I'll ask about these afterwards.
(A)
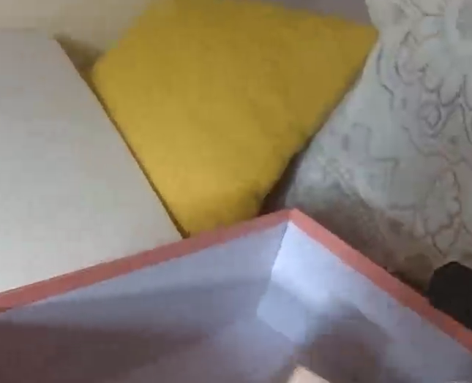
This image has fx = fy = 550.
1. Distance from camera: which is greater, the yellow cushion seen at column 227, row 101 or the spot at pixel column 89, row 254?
the yellow cushion seen at column 227, row 101
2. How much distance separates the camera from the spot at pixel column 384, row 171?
62.8 cm
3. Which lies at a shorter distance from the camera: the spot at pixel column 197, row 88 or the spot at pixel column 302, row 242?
the spot at pixel column 302, row 242
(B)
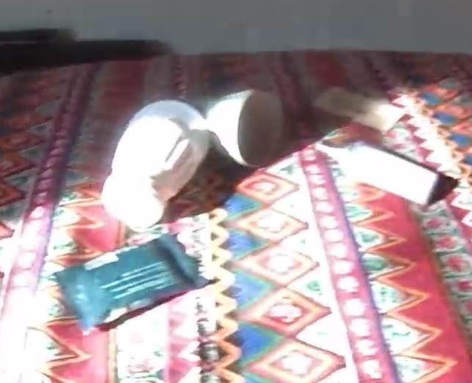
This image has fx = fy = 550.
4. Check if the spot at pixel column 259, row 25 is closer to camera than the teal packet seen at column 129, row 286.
no
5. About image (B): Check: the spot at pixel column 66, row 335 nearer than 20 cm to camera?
no
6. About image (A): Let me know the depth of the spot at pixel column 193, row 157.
61.0 cm
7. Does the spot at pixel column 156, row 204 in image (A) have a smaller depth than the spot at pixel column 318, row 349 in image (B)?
no
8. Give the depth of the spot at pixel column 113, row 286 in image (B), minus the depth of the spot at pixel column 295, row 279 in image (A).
-16.3 cm
